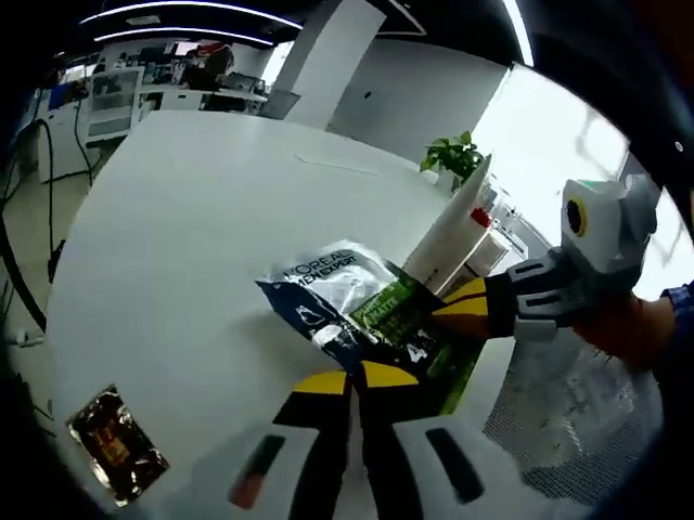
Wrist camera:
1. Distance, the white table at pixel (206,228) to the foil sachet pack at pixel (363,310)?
18.7 centimeters
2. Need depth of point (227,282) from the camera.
17.5 centimeters
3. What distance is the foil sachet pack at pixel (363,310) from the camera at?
15.3 centimeters
